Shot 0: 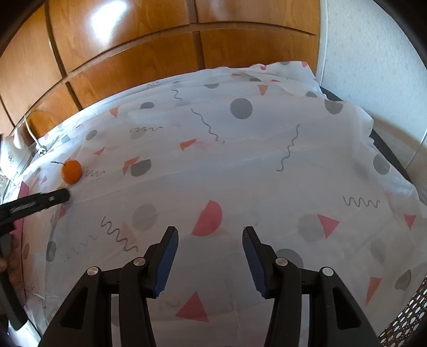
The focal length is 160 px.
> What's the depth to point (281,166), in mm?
171mm
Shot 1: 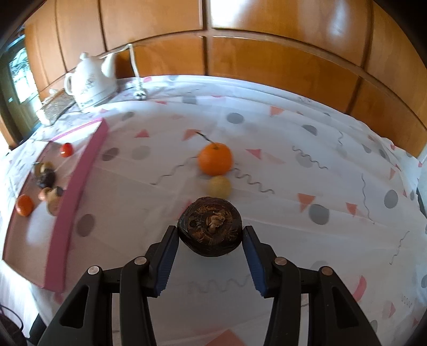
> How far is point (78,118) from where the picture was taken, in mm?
333mm
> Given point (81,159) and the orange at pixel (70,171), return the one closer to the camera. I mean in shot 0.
the orange at pixel (70,171)
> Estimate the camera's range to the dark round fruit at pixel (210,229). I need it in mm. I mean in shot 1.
108mm
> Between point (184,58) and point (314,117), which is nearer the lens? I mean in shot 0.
point (314,117)
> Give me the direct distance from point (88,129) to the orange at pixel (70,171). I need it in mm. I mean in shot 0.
146mm
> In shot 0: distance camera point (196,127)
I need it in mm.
231mm
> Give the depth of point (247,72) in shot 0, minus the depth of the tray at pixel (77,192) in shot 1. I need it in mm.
152mm
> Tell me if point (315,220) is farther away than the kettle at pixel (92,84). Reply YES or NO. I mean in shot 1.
NO
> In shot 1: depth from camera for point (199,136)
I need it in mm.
239mm
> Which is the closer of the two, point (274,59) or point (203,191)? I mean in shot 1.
point (203,191)
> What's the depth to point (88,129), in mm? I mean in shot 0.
277mm
